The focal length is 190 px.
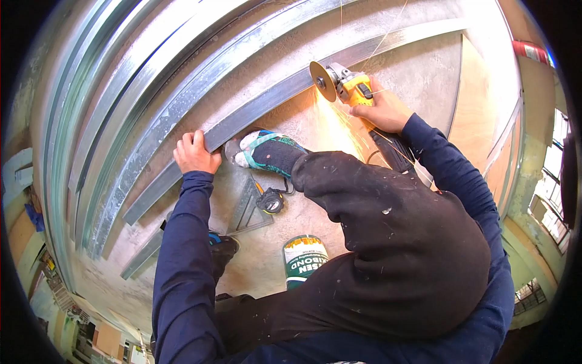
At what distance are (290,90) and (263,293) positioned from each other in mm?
904

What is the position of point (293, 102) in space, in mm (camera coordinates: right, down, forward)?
(9, -203, 454)

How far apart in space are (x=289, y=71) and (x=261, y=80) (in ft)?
0.234

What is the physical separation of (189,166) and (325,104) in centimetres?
37.4

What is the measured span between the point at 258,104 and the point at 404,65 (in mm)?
476

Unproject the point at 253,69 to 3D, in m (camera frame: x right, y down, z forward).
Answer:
(-0.089, -0.270, 0.394)

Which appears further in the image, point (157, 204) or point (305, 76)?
point (157, 204)

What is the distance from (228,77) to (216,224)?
45.9cm

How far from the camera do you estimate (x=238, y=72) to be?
39.1cm

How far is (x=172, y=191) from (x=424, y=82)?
91.5 cm

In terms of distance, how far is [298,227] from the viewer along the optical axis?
64.7 centimetres

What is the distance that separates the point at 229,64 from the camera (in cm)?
33.8

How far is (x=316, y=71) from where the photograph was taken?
0.338 meters

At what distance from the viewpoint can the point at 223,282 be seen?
2.418 feet

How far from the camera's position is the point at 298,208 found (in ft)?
1.999

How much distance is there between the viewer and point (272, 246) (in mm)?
676

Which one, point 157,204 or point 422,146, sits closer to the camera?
point 422,146

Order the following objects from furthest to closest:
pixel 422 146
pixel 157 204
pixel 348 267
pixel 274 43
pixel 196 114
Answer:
pixel 157 204
pixel 196 114
pixel 274 43
pixel 422 146
pixel 348 267

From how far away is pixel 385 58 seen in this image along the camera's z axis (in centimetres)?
41.4

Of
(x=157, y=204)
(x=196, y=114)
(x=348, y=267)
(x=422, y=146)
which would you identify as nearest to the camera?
(x=348, y=267)

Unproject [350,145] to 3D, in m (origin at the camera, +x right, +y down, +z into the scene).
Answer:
(0.168, -0.097, 0.492)

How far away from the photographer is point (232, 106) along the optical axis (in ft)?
1.420
